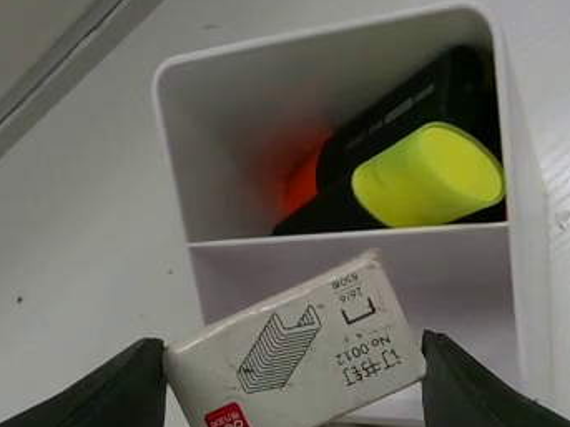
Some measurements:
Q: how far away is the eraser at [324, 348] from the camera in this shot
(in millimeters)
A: 140 millimeters
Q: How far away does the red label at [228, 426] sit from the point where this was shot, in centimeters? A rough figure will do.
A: 14 centimeters
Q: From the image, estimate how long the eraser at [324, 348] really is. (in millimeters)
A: 52 millimeters
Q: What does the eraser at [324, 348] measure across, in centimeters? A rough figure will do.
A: 3 centimeters
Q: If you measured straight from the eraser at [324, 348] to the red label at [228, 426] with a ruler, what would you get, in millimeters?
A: 27 millimeters
